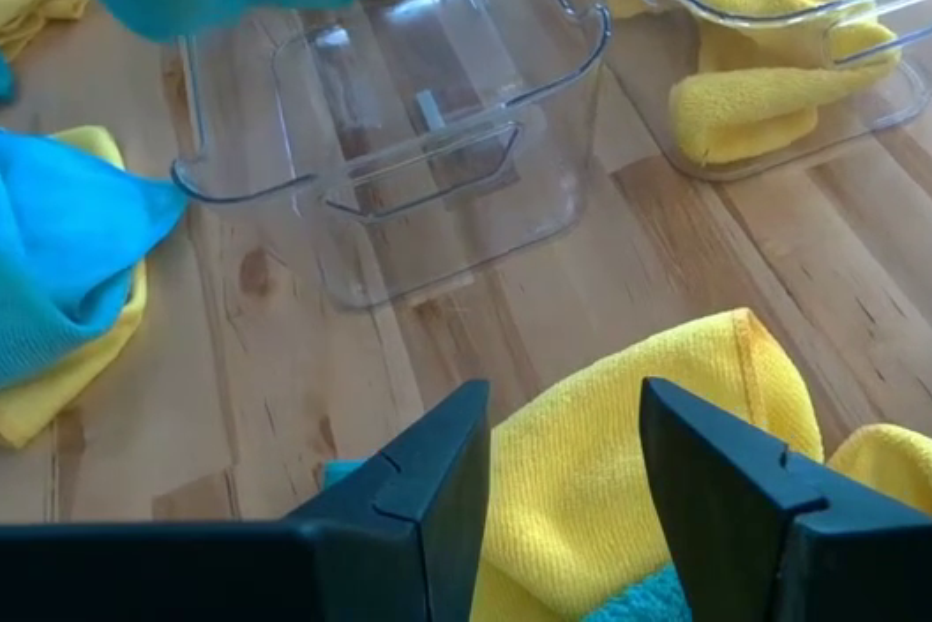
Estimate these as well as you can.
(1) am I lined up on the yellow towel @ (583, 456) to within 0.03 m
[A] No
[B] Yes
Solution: A
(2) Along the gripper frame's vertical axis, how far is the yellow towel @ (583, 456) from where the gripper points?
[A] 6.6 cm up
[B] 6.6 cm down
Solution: B
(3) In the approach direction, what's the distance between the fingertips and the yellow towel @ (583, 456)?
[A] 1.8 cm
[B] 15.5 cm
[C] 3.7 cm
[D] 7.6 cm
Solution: D
